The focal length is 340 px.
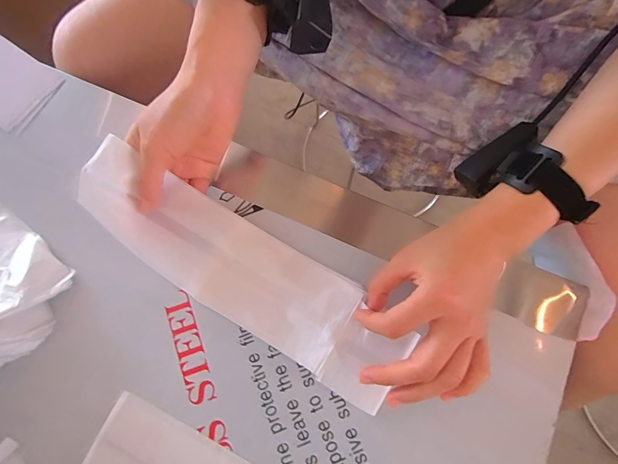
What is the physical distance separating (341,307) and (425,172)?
31.8 centimetres

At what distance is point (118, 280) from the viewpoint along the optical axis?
1.076 feet

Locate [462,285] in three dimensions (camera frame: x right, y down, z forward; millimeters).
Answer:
(104, 36, 230)

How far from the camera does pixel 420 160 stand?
1.640ft

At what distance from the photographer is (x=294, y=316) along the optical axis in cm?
29.2

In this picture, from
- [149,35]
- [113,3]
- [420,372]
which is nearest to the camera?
[420,372]

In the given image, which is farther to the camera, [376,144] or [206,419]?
[376,144]

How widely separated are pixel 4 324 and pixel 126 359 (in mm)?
95

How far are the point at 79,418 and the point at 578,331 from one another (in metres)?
0.43

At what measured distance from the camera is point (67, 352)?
0.978 feet

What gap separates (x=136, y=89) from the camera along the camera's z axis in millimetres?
428

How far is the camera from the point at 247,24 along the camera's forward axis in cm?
26.1

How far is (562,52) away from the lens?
294 mm

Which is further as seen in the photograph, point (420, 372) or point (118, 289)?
point (118, 289)

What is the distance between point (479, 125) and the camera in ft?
1.06

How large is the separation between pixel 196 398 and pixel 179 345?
1.78 inches

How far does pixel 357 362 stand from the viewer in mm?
278

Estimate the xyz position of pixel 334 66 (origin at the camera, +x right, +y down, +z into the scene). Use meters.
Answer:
(0.024, -0.158, 0.325)

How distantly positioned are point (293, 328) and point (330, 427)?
0.08 metres

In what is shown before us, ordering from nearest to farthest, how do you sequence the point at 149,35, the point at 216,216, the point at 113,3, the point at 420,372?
the point at 420,372, the point at 216,216, the point at 113,3, the point at 149,35

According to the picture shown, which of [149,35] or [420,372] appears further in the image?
[149,35]

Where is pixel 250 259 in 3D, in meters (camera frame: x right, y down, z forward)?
(-0.052, 0.024, 0.302)

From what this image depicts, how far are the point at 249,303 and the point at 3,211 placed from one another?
262mm
